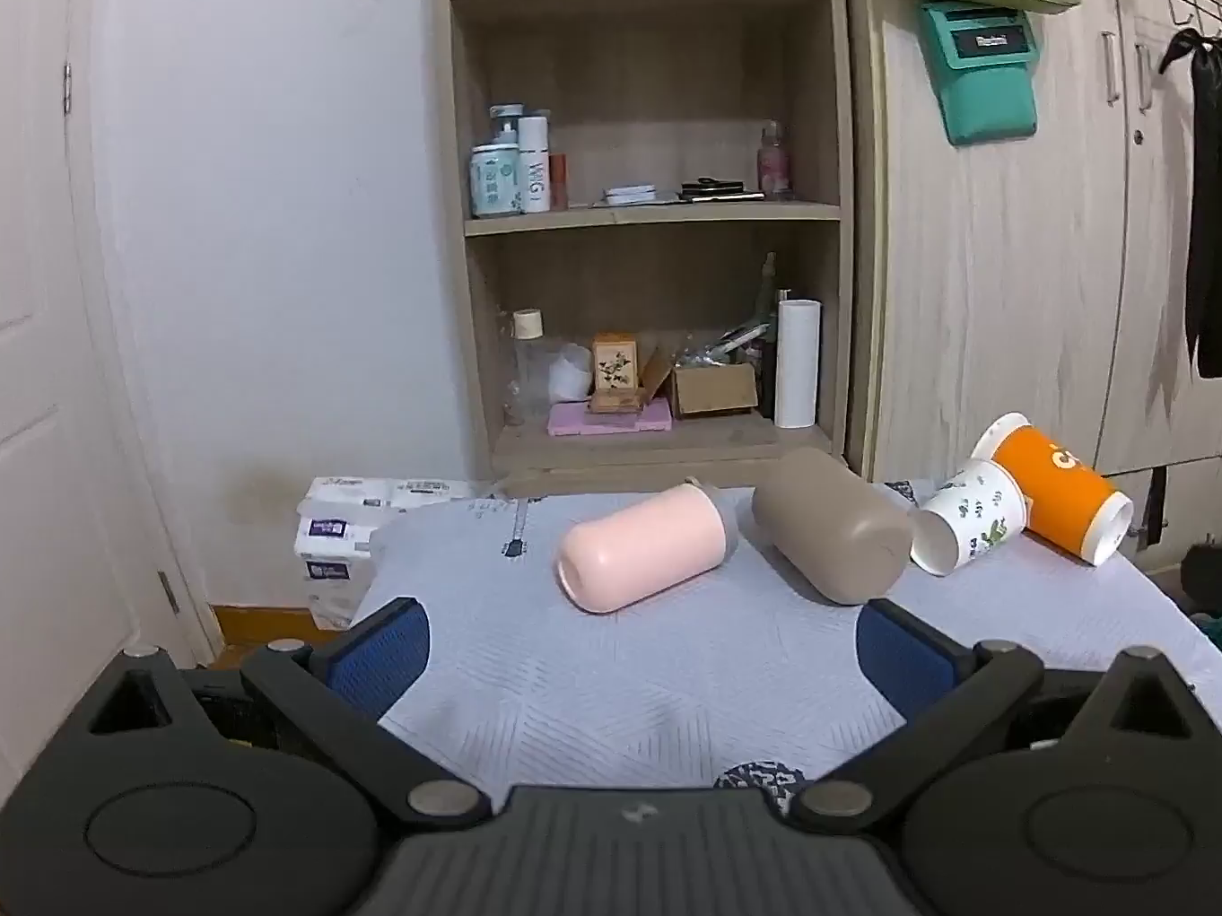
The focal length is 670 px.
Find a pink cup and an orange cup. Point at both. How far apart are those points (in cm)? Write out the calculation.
Pink cup: at (615, 560), depth ≈ 41.5 cm
Orange cup: at (1077, 511), depth ≈ 42.9 cm
Gap across the image ≈ 35.1 cm
Depth gap = 42.9 - 41.5 = 1.4 cm
Distance = sqrt(gap across the image^2 + depth gap^2) = sqrt(35.1^2 + 1.4^2) = 35.1 cm
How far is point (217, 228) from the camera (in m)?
1.039
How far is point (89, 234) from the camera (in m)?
0.942
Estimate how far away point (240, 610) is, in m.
1.351
